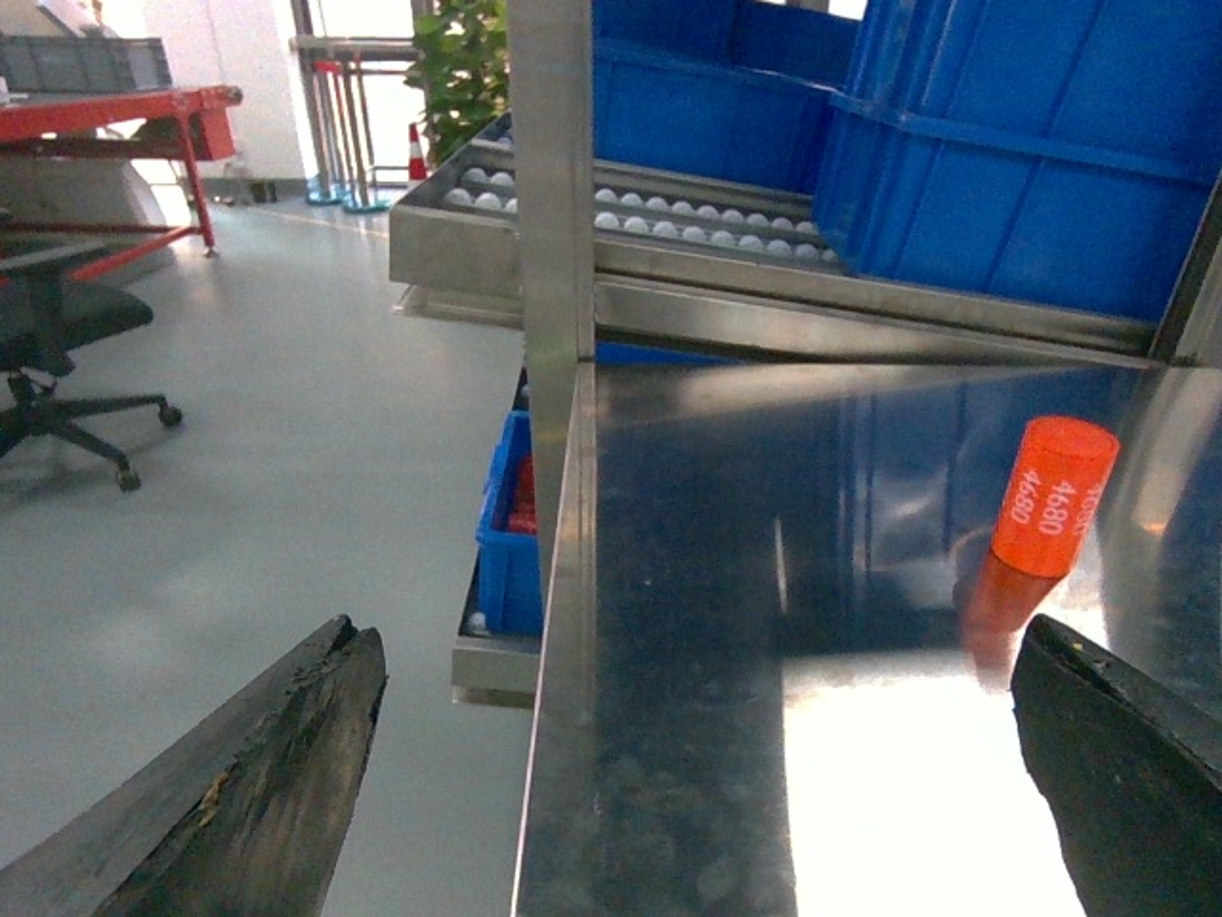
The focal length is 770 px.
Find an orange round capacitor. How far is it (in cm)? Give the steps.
Location: (1066, 453)
Edges: (1028, 572), (1078, 421)
Apparent size = sqrt((1078 - 1028)^2 + (572 - 421)^2) = 159 px
True size ≈ 9.2 cm
Distance from the camera = focal length * true size / apparent size = 770 * 9.2 / 159 = 44.6 cm
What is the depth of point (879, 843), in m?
0.299
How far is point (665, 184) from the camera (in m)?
1.125
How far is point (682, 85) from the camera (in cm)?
111.5
